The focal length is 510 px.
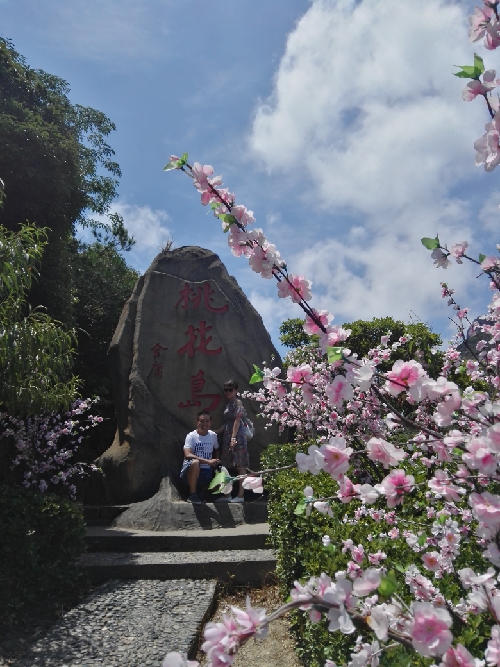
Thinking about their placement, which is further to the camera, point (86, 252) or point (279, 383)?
point (86, 252)

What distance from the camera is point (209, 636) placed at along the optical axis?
0.91m

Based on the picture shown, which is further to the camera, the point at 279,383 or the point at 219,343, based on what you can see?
the point at 219,343

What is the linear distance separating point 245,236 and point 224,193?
0.19 metres

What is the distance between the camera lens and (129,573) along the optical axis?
174 inches

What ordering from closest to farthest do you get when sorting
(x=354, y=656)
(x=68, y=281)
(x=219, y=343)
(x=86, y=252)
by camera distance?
(x=354, y=656) < (x=219, y=343) < (x=68, y=281) < (x=86, y=252)

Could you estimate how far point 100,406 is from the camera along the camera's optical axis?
9.82 m

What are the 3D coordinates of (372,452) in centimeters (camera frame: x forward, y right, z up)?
(126, 31, -30)

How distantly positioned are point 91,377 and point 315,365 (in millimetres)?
5953

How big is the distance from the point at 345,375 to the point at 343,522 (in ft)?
5.20

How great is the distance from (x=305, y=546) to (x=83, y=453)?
732 cm

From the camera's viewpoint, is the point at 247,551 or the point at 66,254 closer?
the point at 247,551

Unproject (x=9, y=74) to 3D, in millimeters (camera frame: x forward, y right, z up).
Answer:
(8570, -4064, 4389)

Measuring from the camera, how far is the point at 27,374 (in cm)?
448

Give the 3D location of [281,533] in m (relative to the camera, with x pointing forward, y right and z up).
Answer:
(3.69, 0.23, -1.46)

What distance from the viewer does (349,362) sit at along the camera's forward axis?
133 cm

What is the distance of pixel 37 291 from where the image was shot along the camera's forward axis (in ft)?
26.8

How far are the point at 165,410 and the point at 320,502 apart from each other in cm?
584

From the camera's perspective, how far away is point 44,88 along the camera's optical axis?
9.09 metres

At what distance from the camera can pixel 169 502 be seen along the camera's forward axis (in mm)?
5941

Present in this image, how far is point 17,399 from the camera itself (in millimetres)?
4387

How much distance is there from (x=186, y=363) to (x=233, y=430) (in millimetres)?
1370

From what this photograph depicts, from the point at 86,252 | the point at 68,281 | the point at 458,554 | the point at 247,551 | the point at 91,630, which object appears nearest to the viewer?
the point at 458,554
